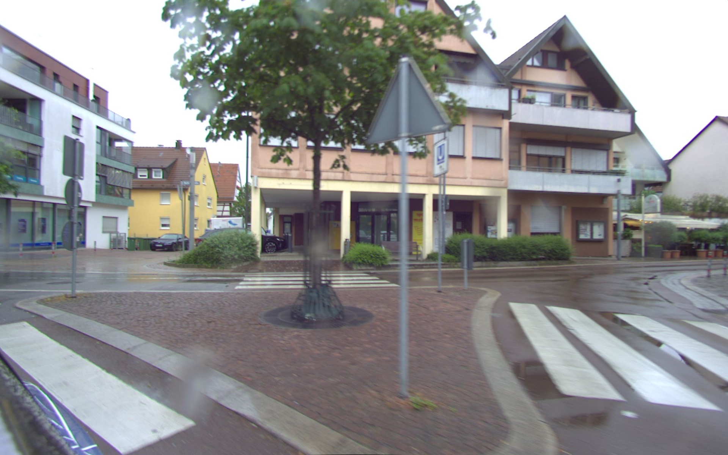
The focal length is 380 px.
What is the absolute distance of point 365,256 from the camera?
14601 mm

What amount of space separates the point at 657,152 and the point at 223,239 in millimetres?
39355

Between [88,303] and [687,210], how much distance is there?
120 ft

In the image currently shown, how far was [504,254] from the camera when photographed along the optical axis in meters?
17.4

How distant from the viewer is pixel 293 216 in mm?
38465

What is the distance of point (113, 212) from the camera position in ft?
105

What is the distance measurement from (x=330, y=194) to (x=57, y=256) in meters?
17.0

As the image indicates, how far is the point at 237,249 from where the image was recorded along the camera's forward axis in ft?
47.4

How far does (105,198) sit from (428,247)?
87.7 ft

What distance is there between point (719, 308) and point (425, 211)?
1098 cm

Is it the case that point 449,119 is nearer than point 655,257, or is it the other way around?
point 449,119

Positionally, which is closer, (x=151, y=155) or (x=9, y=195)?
(x=9, y=195)

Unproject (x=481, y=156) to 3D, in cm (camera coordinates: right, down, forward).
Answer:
(605, -335, 1857)

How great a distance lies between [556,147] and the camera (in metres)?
22.7

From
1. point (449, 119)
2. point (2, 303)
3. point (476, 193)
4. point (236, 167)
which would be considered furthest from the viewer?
point (236, 167)

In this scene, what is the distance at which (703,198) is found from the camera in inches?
1124

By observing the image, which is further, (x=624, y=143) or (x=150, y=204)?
(x=150, y=204)

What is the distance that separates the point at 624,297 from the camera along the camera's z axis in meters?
8.90

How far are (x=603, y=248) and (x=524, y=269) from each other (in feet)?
34.9

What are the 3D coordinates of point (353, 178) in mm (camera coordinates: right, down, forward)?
(-238, -2069, 16956)

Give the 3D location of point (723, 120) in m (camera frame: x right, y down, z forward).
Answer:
(30.30, -8.53, 31.38)

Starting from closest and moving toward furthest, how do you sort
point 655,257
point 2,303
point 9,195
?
point 2,303 < point 9,195 < point 655,257

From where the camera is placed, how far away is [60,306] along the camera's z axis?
666 cm
